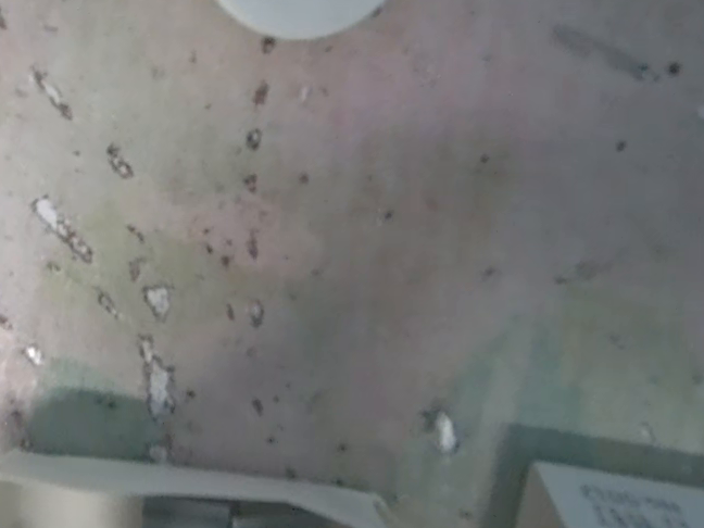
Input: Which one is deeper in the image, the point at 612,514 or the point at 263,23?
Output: the point at 612,514
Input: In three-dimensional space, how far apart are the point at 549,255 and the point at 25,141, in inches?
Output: around 2.9 inches
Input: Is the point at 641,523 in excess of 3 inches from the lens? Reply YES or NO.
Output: YES
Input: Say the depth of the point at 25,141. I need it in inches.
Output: around 3.7 inches
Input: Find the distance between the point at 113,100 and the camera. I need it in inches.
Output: around 3.8 inches
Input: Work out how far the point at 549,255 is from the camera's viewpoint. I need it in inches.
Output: around 4.4 inches
